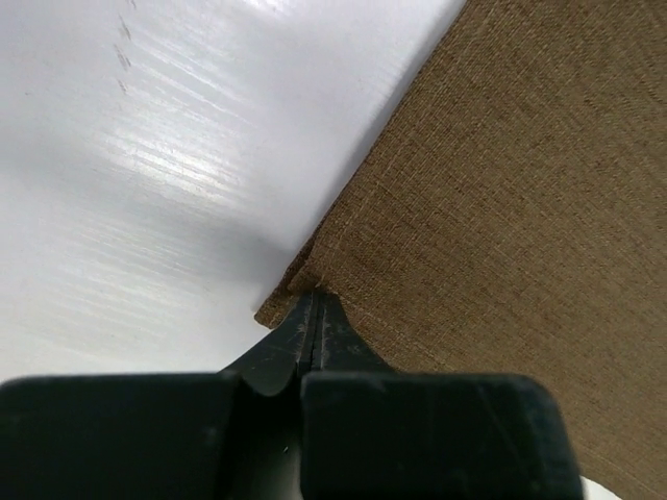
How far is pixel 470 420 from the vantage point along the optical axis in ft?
0.104

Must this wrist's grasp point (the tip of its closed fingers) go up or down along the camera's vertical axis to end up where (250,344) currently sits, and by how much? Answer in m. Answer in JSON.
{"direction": "down", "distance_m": 0.019}

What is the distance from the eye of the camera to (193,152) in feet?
0.421

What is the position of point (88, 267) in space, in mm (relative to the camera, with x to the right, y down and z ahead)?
(-88, 4, 142)

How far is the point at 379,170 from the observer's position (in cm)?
13.5

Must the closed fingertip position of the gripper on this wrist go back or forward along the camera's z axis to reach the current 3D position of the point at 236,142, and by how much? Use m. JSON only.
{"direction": "back", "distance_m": 0.021}

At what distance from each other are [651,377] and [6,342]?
27.7cm

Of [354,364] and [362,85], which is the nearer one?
[354,364]

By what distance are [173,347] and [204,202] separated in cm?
6.3

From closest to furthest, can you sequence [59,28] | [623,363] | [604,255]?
[59,28]
[604,255]
[623,363]

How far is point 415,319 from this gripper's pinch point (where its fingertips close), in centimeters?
4.1

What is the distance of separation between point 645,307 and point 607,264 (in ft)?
0.107

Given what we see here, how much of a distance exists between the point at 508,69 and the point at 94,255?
0.491ft

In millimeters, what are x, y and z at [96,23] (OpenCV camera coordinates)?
(-66, -64, 111)

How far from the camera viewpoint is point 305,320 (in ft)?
0.366

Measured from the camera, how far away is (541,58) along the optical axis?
0.406 ft

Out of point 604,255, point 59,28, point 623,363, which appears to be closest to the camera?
point 59,28

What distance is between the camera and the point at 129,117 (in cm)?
12.2

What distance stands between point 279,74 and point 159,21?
35 millimetres

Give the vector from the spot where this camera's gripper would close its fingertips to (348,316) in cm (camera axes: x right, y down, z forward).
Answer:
(1.1, 0.7, 1.1)

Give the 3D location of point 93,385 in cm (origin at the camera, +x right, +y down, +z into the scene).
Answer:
(-2.0, 1.1, 3.4)

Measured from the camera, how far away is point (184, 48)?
0.378 feet

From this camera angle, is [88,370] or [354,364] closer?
[354,364]

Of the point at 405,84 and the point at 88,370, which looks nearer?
the point at 405,84

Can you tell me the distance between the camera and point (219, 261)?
0.146m

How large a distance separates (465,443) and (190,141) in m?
0.121

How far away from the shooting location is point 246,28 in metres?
0.114
